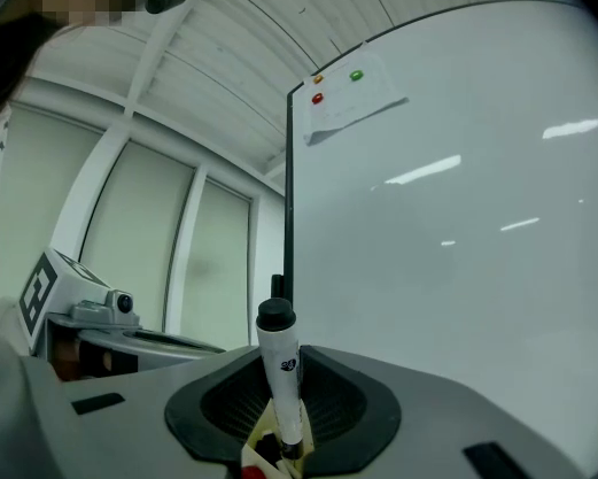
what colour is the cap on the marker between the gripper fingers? The cap is black.
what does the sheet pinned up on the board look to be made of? Paper
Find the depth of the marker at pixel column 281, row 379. 7.8 centimetres.
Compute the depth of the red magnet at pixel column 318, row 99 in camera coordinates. 22.9 centimetres.
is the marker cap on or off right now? The cap is on.
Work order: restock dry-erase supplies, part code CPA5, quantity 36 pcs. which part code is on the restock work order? CPA5
